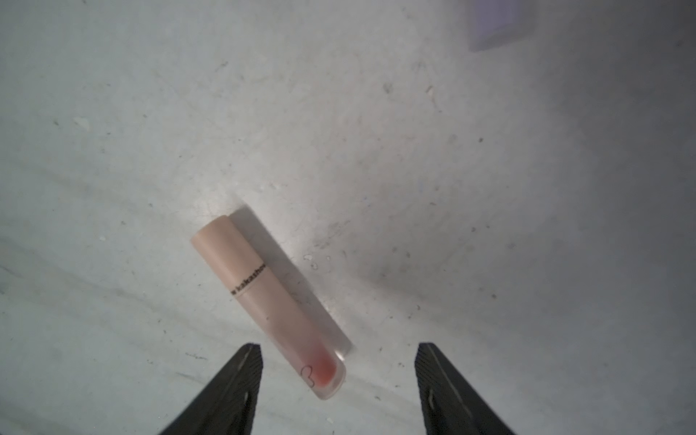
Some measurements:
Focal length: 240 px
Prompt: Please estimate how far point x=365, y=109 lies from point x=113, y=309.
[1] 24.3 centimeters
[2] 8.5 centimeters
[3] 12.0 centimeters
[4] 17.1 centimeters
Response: 4

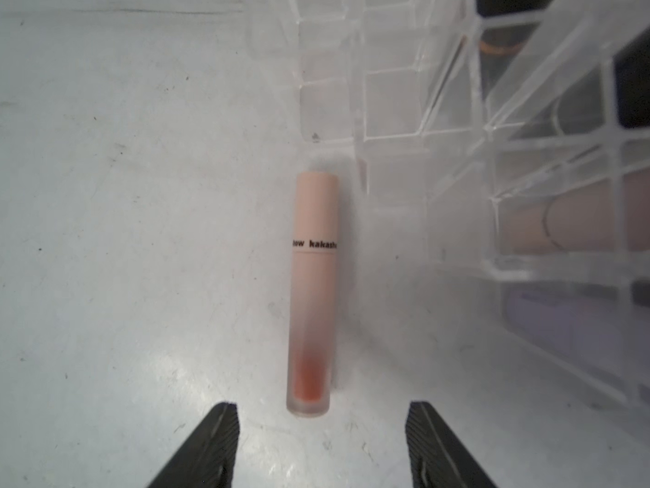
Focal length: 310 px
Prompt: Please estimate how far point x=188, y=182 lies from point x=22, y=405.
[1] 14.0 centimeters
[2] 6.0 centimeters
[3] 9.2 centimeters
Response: 1

